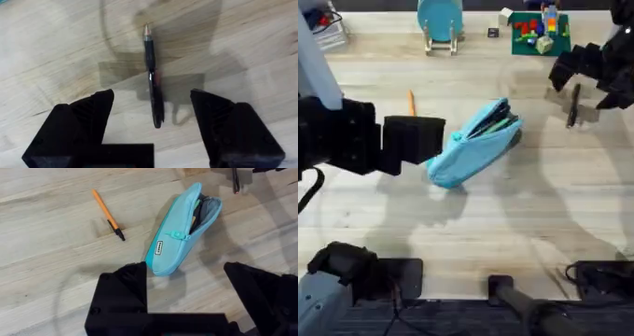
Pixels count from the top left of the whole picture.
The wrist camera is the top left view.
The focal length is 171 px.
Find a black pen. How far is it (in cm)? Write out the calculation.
Pixel: (153, 84)
Edges: (147, 24), (160, 127)
Size in pixels = √((160 − 147)² + (127 − 24)²) = 104 px
Real size ≈ 14.2 cm
Depth = focal length × real size ÷ size in pixels = 171 × 14.2 ÷ 104 = 23.3 cm
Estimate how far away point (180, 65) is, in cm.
21.4
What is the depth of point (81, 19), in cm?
20.3
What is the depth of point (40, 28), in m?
0.213
